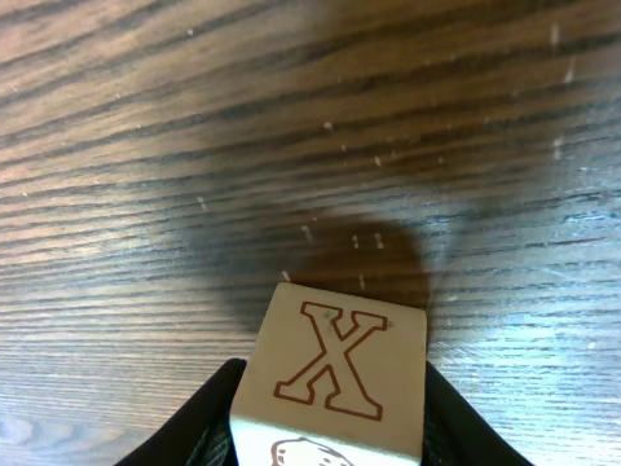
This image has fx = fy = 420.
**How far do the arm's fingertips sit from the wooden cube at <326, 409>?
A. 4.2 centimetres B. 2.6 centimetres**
B

